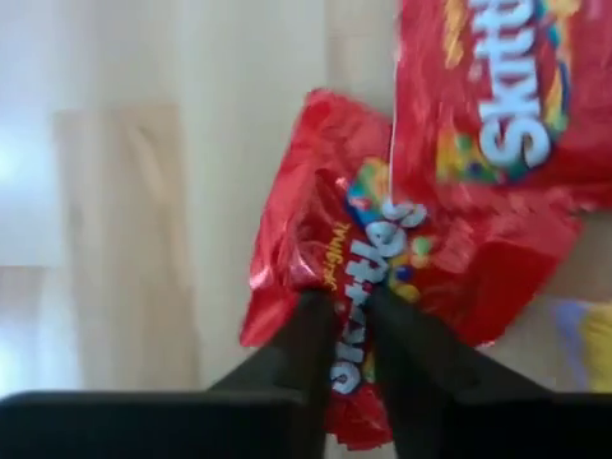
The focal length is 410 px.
Prompt: Which has more distance from the camera: the spot at [256, 145] or the spot at [457, 251]? Tell me briefly.
Response: The spot at [256, 145].

Prompt: How far from the camera would you say the spot at [43, 21] is, in m? Tell me briefly.
Response: Roughly 0.123 m.

Prompt: The spot at [12, 66] from the spot at [43, 21], distance, in m? Answer in a sentence.
Response: I get 0.018 m.

Prompt: What's the camera's distance to the spot at [249, 114], in m? Answer in a sentence.
Response: It's about 0.113 m away.

